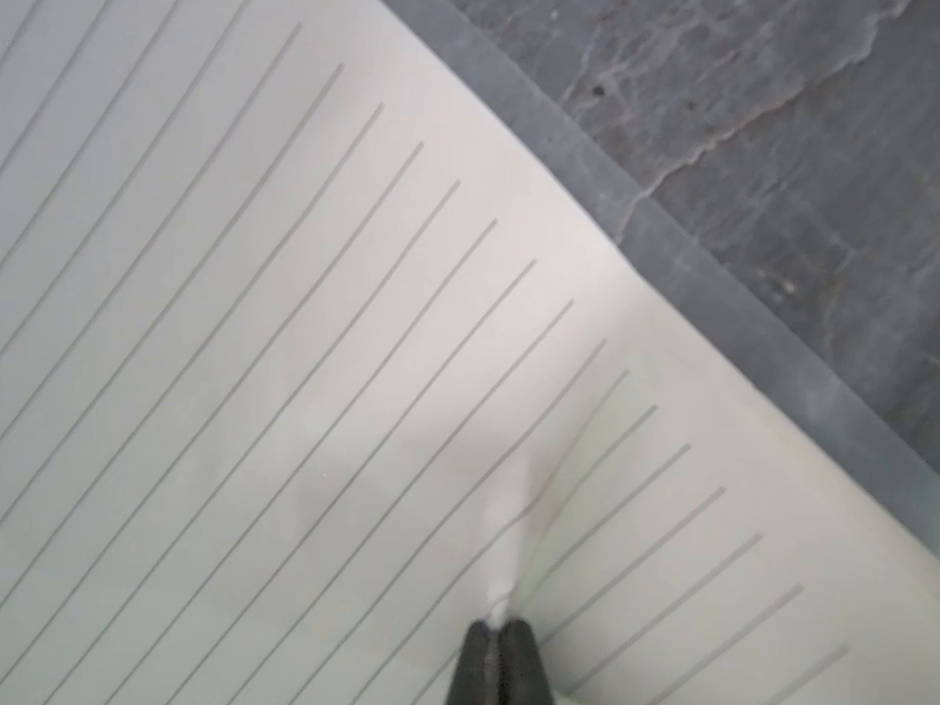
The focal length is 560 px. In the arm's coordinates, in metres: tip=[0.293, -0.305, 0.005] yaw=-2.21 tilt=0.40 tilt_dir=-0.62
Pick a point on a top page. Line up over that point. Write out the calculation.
Top page: at (194, 306)
Going straight down, the gripper lands at: (502, 628)
Error right in the picture ~ -0.051 m
Error up in the picture ~ 0.054 m
Picture right, in the arm's axes = (cos(yaw), sin(yaw)) = (cos(-2.21), sin(-2.21)) = (-0.597, -0.803)
Picture up, in the arm's axes = (-sin(yaw), cos(yaw)) = (0.803, -0.597)
Move = error right * picture right + error up * picture up = -0.051 * (-0.597, -0.803) + 0.054 * (0.803, -0.597) = (0.074, 0.009) m
Target = tip + move = (0.293, -0.305) + (0.074, 0.009) = (0.367, -0.296) m
Distance to move = sqrt(0.074**2 + 0.009**2) = 0.075 m
Lined up before the move (within 0.02 m)? 0.075 >= 0.02, so no
